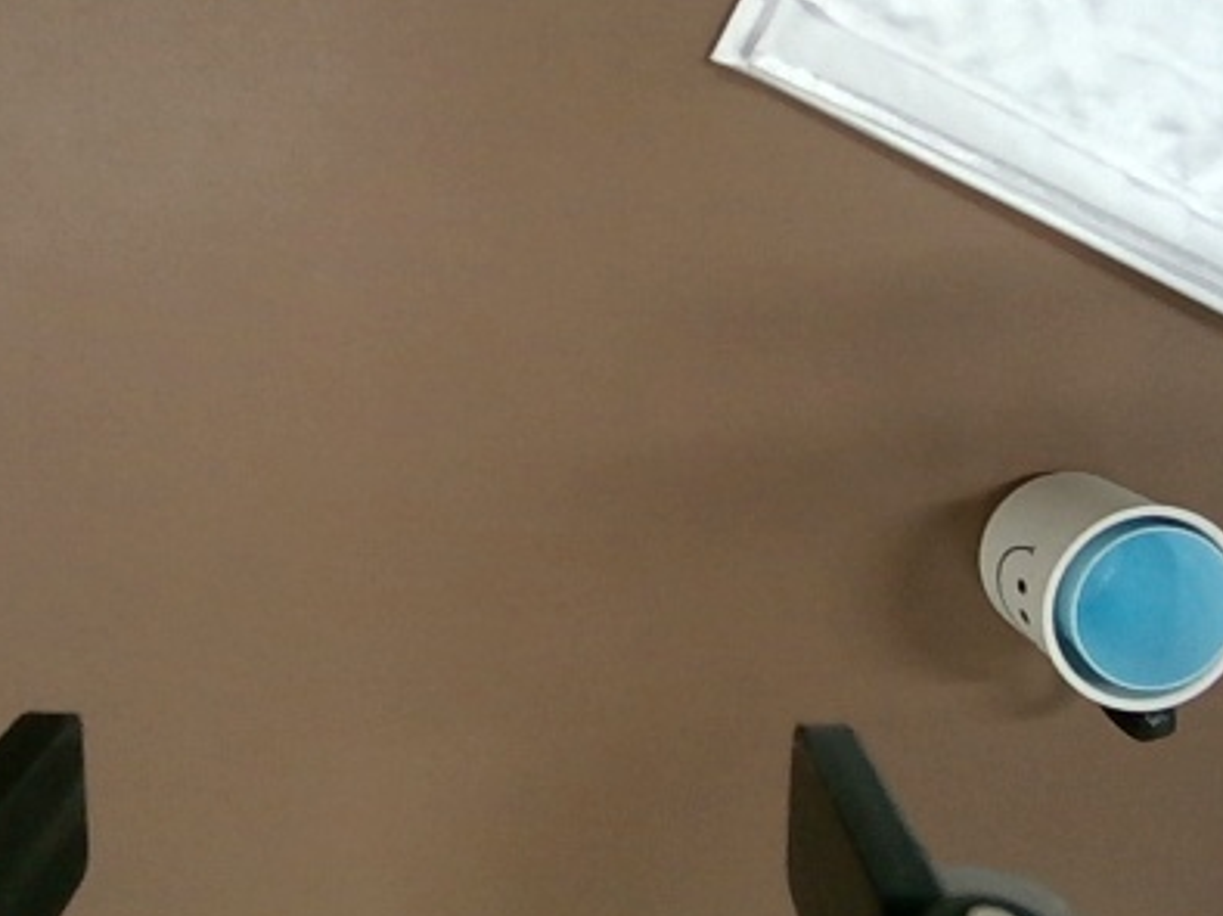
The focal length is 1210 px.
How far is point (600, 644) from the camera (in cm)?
61.8
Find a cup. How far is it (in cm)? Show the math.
Pixel: (1122, 585)
Endpoints: (1047, 653), (1187, 513)
Apparent span = √((1187 - 1047)² + (653 - 513)²) = 198 px
Actual span ≈ 8.8 cm
Depth = focal length × actual span / apparent span = 1210 × 8.8 / 198 = 53.8 cm
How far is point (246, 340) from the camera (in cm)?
59.7
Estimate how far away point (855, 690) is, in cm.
62.5
